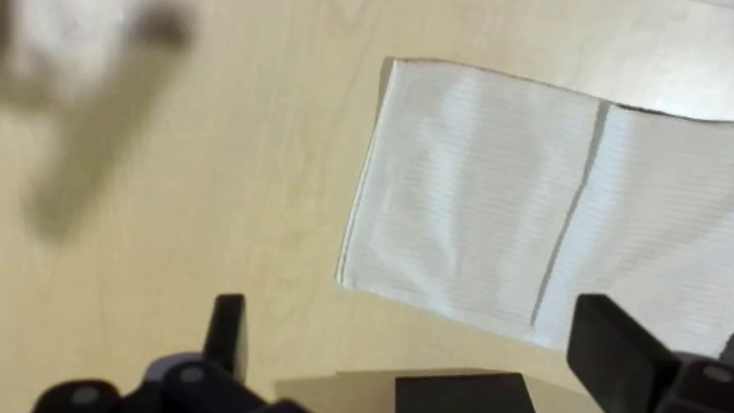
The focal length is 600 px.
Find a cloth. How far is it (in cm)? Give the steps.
Location: (545, 195)
Edges: (553, 347), (601, 100)
Size in pixels = sqrt((601 - 553)^2 + (347 - 100)^2) = 252 px
Real size ≈ 21.6 cm
Depth = focal length * real size / size in pixels = 600 * 21.6 / 252 = 51.4 cm
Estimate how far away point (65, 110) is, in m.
0.566
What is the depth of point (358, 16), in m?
0.488
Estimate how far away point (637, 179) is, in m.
0.481
